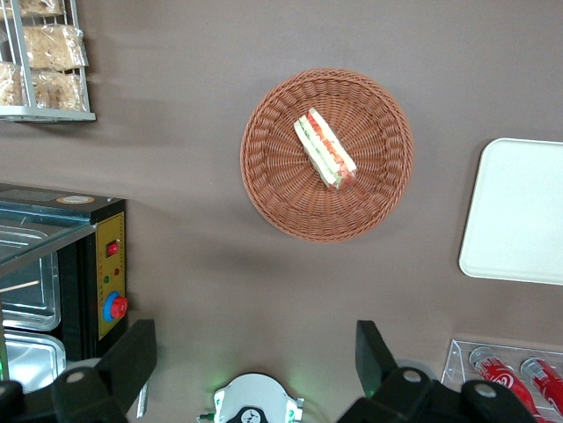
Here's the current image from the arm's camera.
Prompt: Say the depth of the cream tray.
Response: 0.63m.

